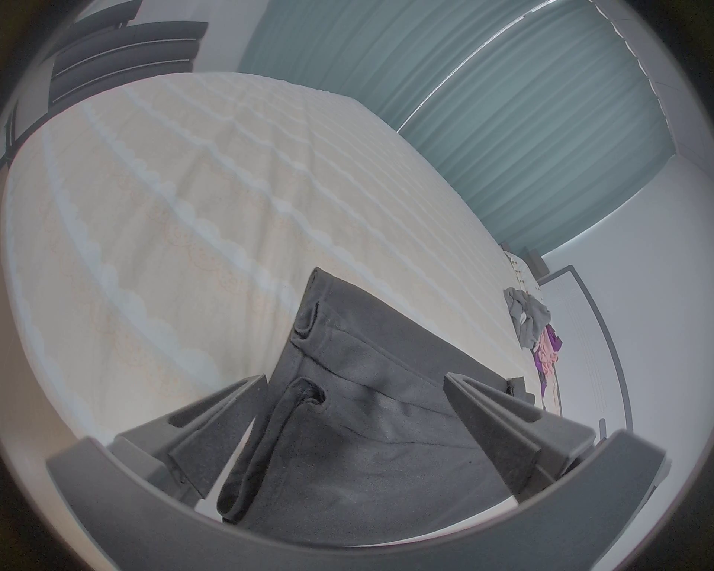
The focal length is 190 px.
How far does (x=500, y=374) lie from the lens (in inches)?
12.42

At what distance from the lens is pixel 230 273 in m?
0.124

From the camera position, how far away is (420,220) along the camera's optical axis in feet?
1.255

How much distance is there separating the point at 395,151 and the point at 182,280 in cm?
74.1

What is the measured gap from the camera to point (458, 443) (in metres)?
0.160

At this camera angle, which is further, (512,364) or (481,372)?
(512,364)

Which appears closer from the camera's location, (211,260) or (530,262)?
(211,260)

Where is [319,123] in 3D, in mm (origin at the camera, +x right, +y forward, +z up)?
(-81, 346, 361)

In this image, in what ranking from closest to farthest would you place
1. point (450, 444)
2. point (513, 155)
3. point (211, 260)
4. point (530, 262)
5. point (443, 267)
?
point (211, 260), point (450, 444), point (443, 267), point (513, 155), point (530, 262)

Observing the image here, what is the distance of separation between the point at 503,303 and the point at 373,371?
24.33 inches

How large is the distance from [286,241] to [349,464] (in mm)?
183

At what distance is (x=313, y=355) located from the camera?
13.1 cm

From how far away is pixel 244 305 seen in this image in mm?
122

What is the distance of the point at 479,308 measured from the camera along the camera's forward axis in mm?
376

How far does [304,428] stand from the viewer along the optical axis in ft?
0.334

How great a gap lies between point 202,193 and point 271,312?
0.124m

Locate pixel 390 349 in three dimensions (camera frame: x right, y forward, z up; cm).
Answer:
(3.1, 16.8, -5.7)

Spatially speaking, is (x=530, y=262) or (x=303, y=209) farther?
(x=530, y=262)

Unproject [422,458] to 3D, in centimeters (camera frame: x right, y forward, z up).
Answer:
(5.8, 12.9, -15.2)

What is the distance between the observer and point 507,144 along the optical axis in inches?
39.19

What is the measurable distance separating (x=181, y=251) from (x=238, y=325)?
0.069 metres

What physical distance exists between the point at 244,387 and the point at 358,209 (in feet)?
0.813

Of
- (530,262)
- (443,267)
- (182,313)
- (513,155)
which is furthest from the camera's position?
(530,262)
